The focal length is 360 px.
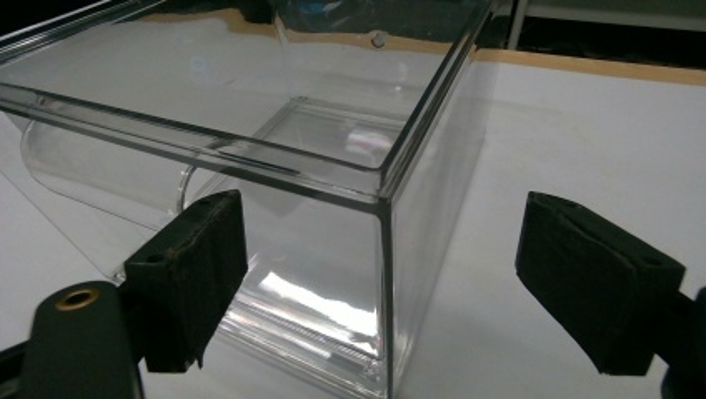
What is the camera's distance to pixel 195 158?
0.237 feet

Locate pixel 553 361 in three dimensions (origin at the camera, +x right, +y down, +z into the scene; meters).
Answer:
(0.081, 0.065, 0.144)

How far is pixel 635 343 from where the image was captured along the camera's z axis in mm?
68

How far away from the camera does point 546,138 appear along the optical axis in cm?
24.3

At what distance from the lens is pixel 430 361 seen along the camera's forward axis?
0.482 ft

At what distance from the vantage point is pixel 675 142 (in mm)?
233

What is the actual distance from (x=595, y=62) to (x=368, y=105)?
9.32 inches

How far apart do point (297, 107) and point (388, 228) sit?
245mm

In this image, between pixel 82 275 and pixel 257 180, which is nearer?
pixel 257 180

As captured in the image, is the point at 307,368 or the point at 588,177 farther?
the point at 588,177

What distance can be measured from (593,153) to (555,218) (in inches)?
7.30

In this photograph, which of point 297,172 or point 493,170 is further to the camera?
point 493,170

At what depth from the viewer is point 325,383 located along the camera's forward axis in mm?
144

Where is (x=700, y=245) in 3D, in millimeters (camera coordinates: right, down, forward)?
(172, 23, 178)

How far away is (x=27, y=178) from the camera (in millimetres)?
134

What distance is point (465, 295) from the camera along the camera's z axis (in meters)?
0.166

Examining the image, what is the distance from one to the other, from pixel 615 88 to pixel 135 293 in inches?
13.58
